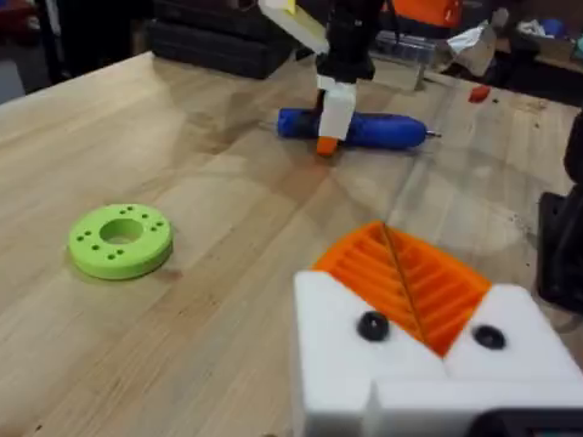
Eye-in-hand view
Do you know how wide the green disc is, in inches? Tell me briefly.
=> Around 3.5in across.
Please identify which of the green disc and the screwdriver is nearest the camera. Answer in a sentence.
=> It's the green disc.
